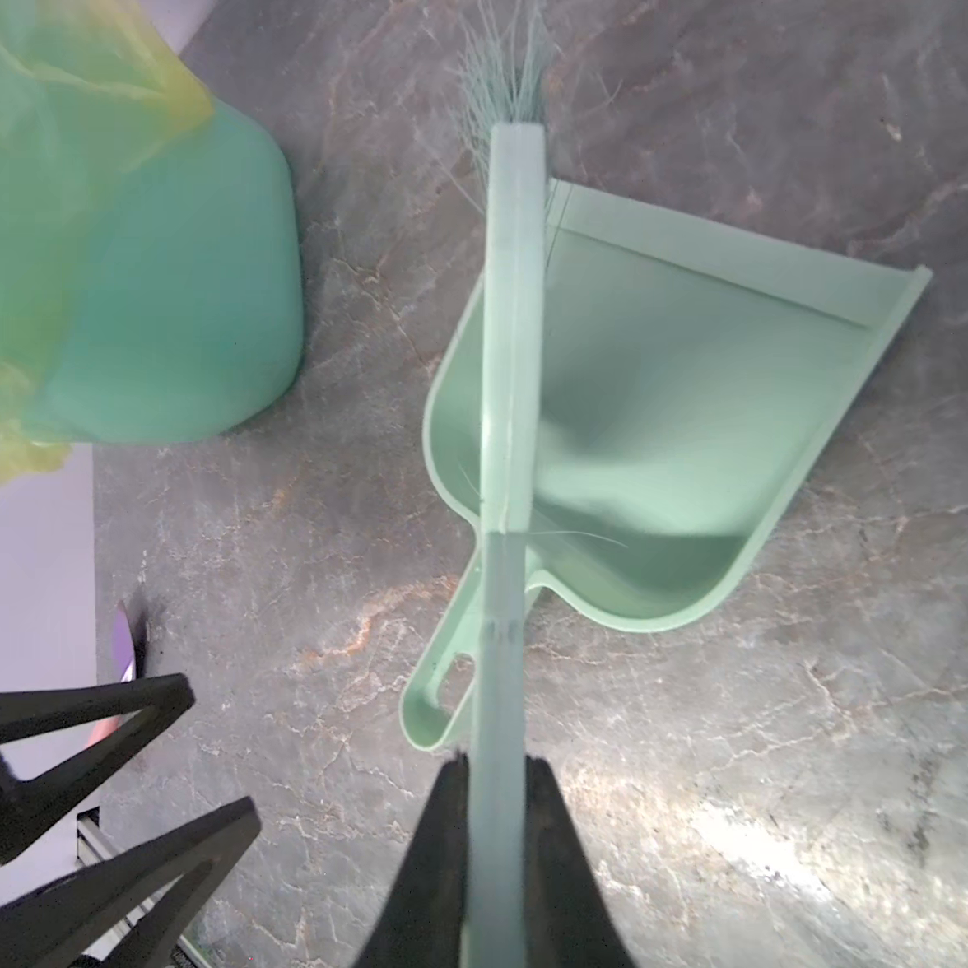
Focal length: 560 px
Query: Which way, up or down in the wrist camera picture, should the jaws move so they point straight at the pale green dustpan at <716, 334>?
Result: up
Query: What lateral correction lines the TCP up with the pale green dustpan at <716, 334>? Use mm. A rough figure will do. Write numbers in words.
Result: right by seventy-seven millimetres
Query: From the tips of the fingers, how far forward along the approach axis is the pale green dustpan at <716, 334>? Use mm. A rough figure will do. Write numbers in words.
Result: one hundred twenty-two millimetres
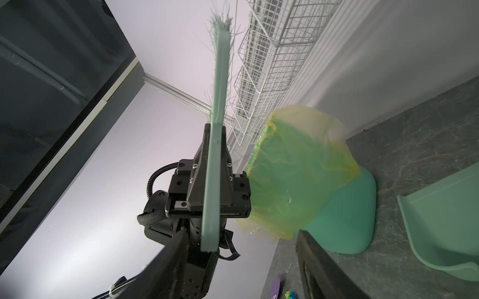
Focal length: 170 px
Query: What lateral correction lines the TCP up with the mint-green dustpan at <439, 210>? Use mm. A rough figure will do. Write numbers in words.
Result: right by two hundred eighty-four millimetres
Query: From the tips of the fingers, how far forward along the approach axis is the mint-green dustpan at <439, 210>? Use mm. A rough figure will do. Write numbers in words.
Result: one hundred nine millimetres
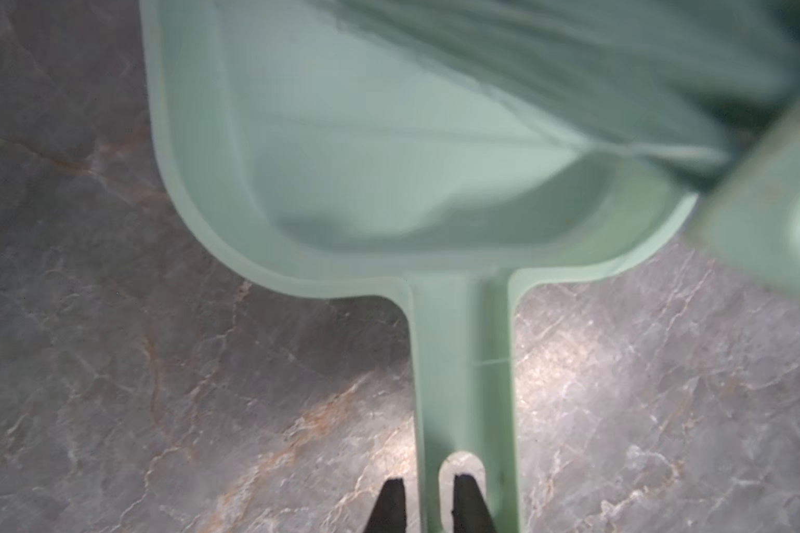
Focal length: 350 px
Query: What lateral correction lines the TCP up with the pale green dustpan at <351, 176>? Use mm. A rough figure will do. Write numbers in words.
Result: left by twenty millimetres
Query: From the tips of the fingers, how far forward along the approach axis is the pale green dustpan at <351, 176>? Use mm. A rough figure will do. Write numbers in words.
Result: fifty-three millimetres
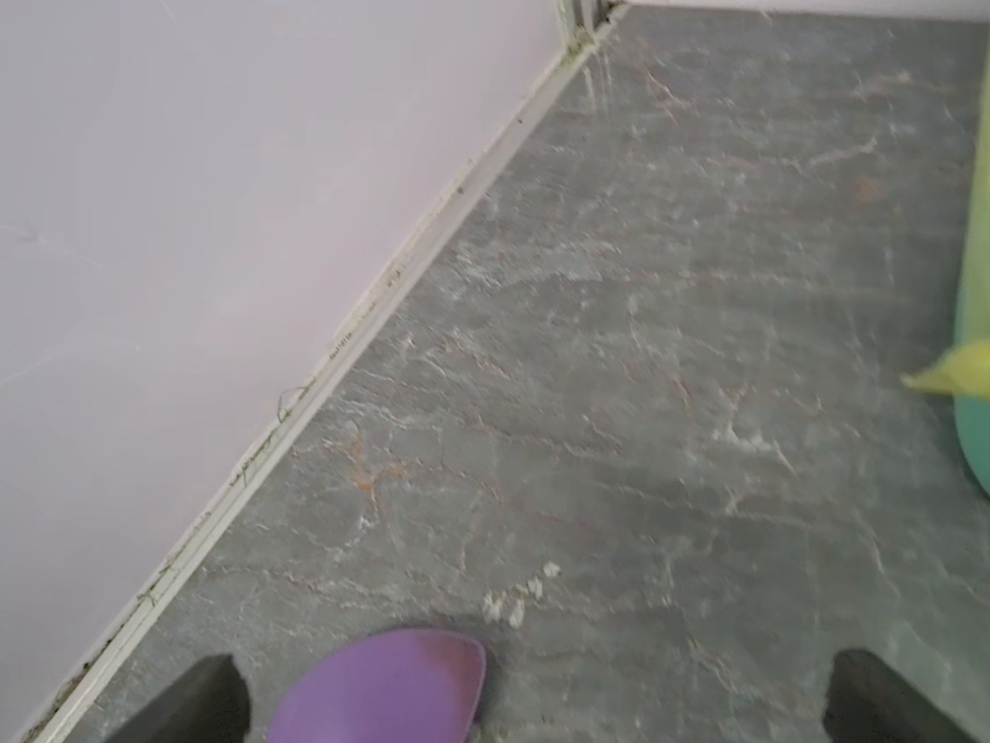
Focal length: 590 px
Query: What lateral correction lines the TCP up with the purple spatula at <367, 732>? Use mm. A rough figure will do. Write numbers in words.
Result: left by fifty-seven millimetres
Query: From the tips of the fingers, how far forward along the approach axis is the purple spatula at <367, 732>? Use mm. A rough figure will do. Write numbers in words.
Result: eighty-one millimetres
